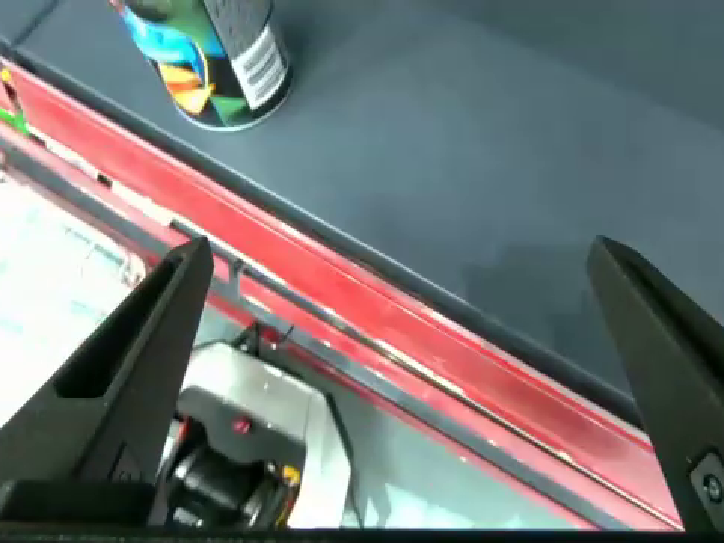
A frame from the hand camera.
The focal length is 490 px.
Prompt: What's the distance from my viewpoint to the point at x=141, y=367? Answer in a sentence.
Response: I'd say 8.4 cm.

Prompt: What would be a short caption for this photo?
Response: Gripper above a red-edged grey surface

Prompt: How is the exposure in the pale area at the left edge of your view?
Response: Very bright and washed out

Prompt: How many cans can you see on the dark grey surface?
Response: There is one can on the dark grey surface.

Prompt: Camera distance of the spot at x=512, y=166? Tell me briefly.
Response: 23.4 cm.

